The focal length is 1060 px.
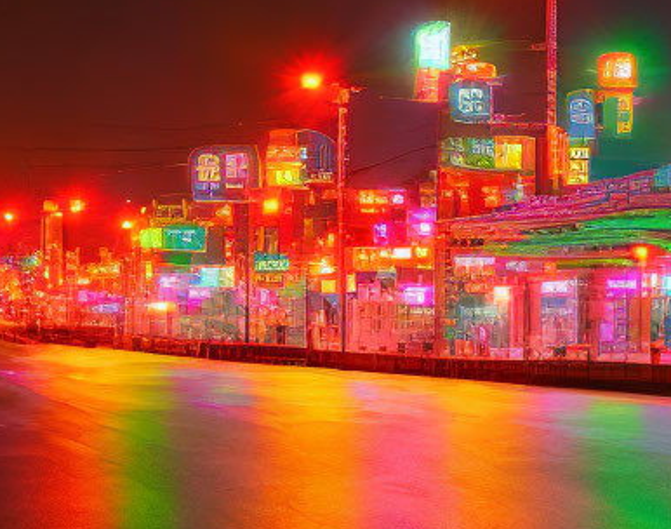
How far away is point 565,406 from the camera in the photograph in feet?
70.1

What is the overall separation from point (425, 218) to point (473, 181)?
26842mm

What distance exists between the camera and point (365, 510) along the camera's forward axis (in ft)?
32.8

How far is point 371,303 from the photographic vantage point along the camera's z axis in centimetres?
5462

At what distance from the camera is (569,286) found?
48.9 m

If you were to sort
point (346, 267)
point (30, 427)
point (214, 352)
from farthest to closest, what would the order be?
1. point (214, 352)
2. point (346, 267)
3. point (30, 427)

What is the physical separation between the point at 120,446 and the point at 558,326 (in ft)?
113

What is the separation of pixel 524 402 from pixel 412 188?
5332cm

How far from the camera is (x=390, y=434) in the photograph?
53.2ft

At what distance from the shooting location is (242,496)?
1085cm

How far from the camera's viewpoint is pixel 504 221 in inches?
1326

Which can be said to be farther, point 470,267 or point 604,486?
point 470,267

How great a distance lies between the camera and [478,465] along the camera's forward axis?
12.8m

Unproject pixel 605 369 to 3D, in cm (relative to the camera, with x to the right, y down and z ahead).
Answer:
(682, 265, 2637)

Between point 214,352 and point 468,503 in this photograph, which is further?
point 214,352

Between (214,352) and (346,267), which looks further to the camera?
(214,352)

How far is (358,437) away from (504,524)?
6.67m

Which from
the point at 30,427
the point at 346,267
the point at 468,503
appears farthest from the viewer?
the point at 346,267

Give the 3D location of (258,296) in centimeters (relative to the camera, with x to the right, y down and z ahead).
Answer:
(-535, 224, 7481)

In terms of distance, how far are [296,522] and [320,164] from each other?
167 ft

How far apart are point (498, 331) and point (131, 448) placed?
37.6 m

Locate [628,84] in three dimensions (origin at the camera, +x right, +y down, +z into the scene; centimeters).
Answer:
(1375, -844, 4877)

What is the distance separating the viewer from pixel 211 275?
74640mm
